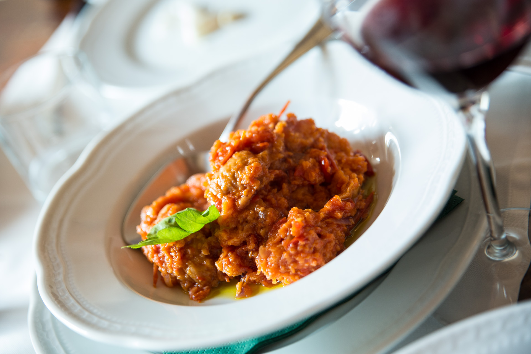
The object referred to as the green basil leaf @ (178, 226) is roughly 2.1 in long.
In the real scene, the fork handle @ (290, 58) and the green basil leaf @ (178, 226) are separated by 6.0 in, point to point.
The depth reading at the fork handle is 16.3 in.
